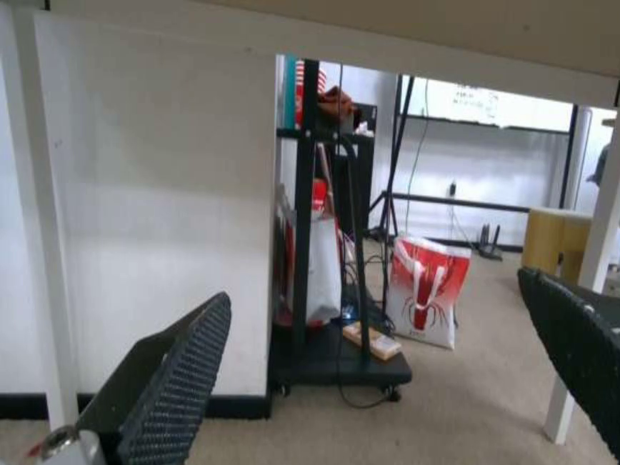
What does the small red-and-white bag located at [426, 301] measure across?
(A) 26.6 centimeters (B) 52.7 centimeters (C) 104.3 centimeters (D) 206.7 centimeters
(A)
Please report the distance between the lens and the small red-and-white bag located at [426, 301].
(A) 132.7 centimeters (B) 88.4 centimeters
(A)
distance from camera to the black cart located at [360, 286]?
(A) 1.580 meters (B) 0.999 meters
(B)
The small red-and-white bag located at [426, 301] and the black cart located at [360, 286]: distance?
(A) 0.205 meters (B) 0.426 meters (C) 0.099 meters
(B)
